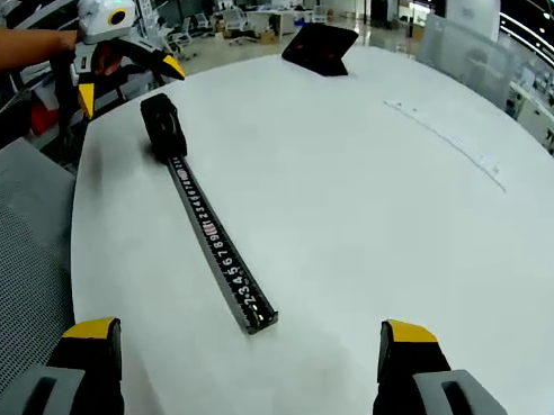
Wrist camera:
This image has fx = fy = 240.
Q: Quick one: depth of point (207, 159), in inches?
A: 12.1 in or so.
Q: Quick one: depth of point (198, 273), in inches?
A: 7.9 in or so.
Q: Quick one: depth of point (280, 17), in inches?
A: 126.7 in or so.
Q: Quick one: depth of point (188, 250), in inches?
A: 8.6 in or so.
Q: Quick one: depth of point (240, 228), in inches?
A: 9.2 in or so.
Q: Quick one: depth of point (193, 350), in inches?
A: 6.2 in or so.
